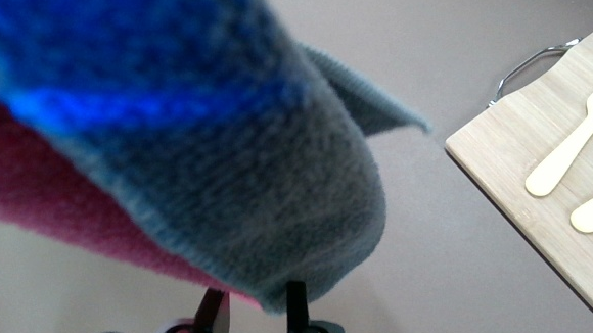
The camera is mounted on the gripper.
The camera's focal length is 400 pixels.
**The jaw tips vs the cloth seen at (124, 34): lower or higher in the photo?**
lower

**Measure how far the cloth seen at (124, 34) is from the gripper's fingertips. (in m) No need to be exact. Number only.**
0.13

